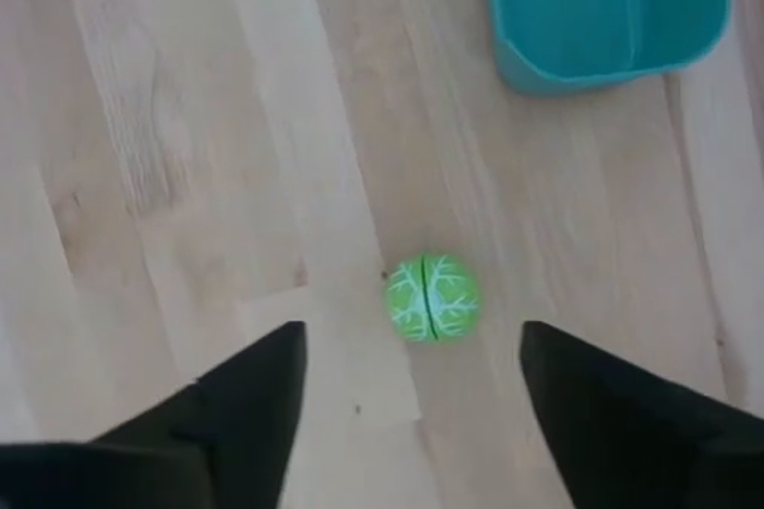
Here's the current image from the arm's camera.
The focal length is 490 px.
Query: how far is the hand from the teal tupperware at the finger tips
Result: From the fingertips, the distance to the teal tupperware comes to 24.7cm.
